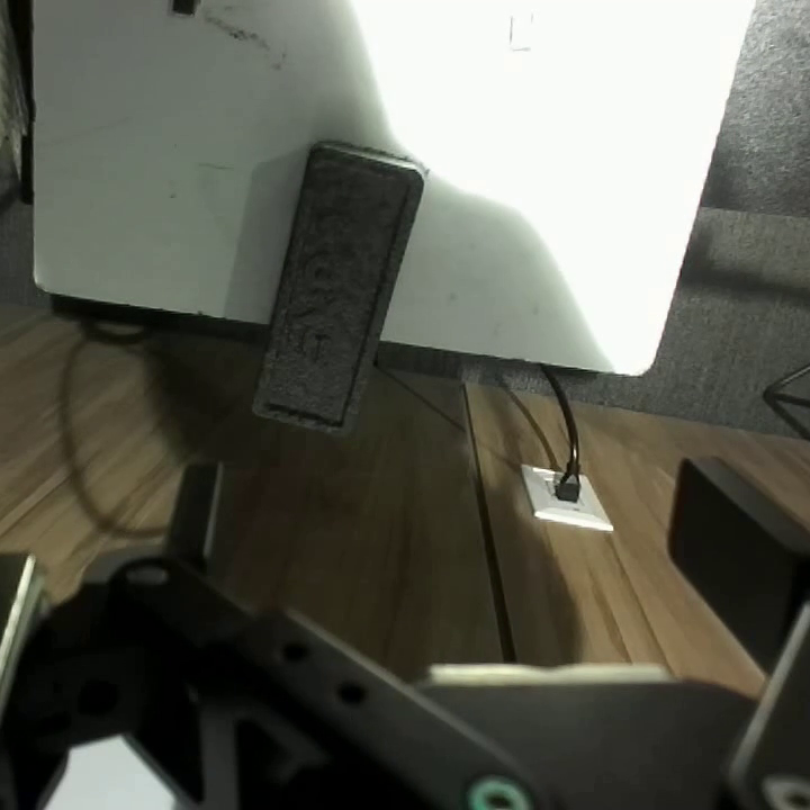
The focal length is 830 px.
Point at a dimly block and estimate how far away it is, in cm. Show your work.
Pixel: (358, 200)
Edge pixels: (302, 425), (370, 152)
Apparent size = √((370 - 302)² + (425 - 152)²) = 281 px
Real size ≈ 12.9 cm
Distance from the camera = focal length · real size / apparent size = 830 · 12.9 / 281 = 38.1 cm
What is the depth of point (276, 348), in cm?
38.8
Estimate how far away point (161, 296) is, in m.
0.402
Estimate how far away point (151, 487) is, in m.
0.823
